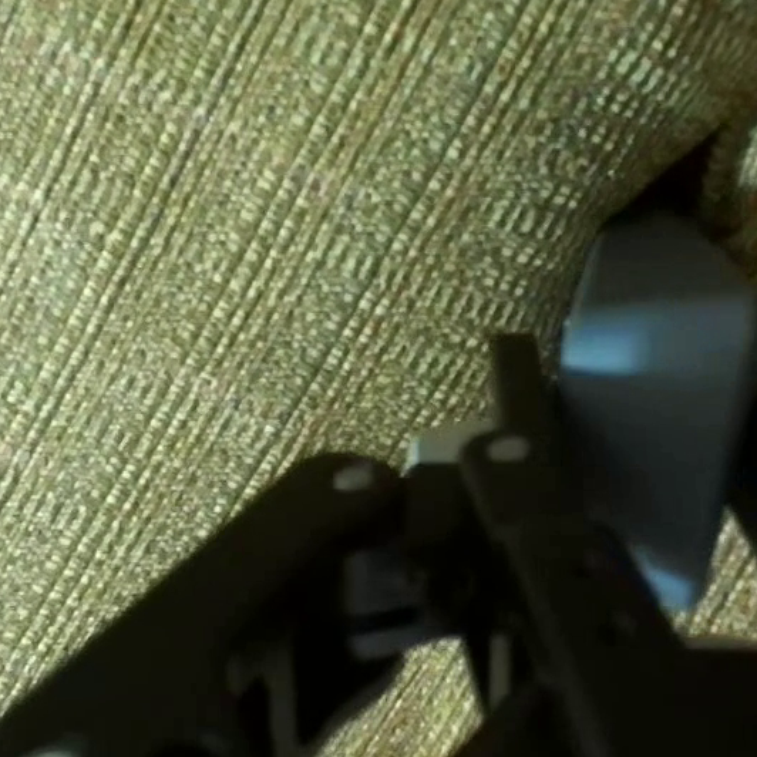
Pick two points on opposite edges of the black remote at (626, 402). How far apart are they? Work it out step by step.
Actual span ~ 2.6 cm
Edge pixels: (558, 385), (742, 433)
Apparent span = sqrt((742 - 558)**2 + (433 - 385)**2) = 190 px
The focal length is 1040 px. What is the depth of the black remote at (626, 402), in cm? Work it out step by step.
Distance from the camera = focal length * actual span / apparent span = 1040 * 2.6 / 190 = 14.2 cm
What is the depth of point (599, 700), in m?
0.08
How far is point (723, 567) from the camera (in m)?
0.20
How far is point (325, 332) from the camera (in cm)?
21.3
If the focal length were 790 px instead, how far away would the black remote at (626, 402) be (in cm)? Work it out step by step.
Distance from the camera = focal length * actual span / apparent span = 790 * 2.6 / 190 = 10.8 cm
